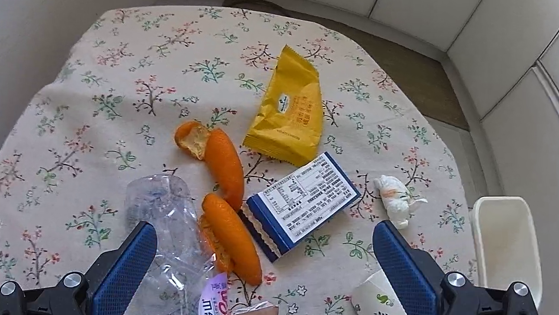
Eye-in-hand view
To pick up the yellow snack wrapper, how wide is it across?
Answer: 69 mm.
Depth to the plastic bottle, please.
Answer: 167 mm.
